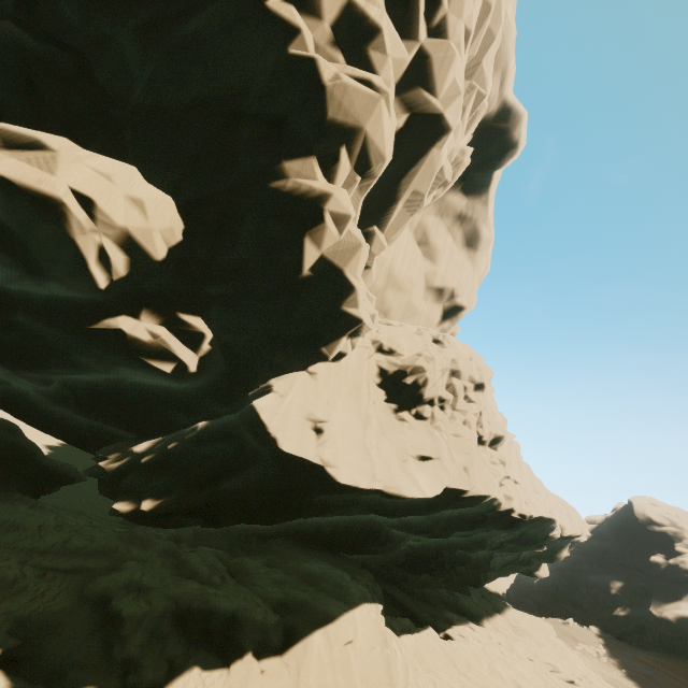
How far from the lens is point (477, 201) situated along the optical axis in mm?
27516

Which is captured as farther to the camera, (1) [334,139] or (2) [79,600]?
(1) [334,139]

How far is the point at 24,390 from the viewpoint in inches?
565

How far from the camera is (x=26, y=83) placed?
9.22 m

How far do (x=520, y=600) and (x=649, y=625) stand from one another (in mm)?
18387

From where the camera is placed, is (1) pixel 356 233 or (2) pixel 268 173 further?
(1) pixel 356 233

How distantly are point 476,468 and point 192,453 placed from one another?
9.48 m

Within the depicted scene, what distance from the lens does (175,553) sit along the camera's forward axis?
13469 millimetres

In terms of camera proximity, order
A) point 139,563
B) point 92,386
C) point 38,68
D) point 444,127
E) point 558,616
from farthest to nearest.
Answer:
point 558,616 → point 444,127 → point 92,386 → point 139,563 → point 38,68

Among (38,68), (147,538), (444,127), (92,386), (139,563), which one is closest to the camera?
(38,68)

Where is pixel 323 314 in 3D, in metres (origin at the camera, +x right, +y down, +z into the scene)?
(-0.83, -1.18, 13.68)

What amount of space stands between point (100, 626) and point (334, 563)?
1009 centimetres

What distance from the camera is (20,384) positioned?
13.4m

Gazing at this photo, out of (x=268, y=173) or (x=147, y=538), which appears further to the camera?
(x=147, y=538)

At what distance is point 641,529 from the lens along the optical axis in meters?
54.4

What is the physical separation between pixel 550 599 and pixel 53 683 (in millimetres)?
68378

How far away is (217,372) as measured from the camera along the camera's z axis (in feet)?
47.0

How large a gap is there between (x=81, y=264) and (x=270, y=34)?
356 inches

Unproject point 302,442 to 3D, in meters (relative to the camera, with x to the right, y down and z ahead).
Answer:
(-1.16, 2.76, 9.65)

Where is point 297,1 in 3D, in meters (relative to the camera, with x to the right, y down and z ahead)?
(-1.48, -10.81, 10.86)

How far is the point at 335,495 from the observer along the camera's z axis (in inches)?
390

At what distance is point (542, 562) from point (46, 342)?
37437 millimetres

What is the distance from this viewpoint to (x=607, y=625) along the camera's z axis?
45.8 metres
